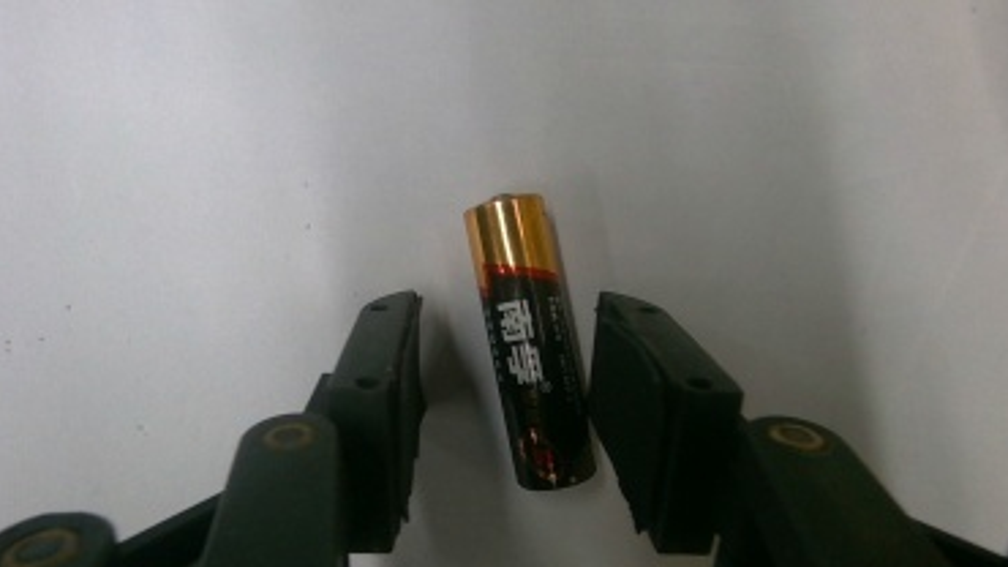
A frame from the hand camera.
Edge to edge, the black-and-gold AA battery spans 0.014 m.
From where the picture was taken, the black-and-gold AA battery is about 0.098 m away.
End to end, the black-and-gold AA battery spans about 0.049 m.
